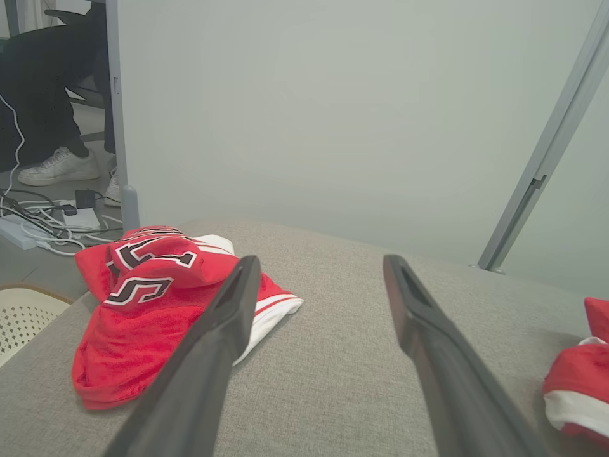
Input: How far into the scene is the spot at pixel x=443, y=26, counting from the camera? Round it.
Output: 0.58m
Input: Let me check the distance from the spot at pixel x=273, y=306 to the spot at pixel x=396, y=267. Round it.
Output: 0.22m
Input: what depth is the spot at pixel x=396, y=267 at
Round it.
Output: 0.09m
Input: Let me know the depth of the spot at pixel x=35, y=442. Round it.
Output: 0.19m
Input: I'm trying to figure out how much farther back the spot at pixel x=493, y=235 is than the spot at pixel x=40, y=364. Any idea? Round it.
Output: 0.51m
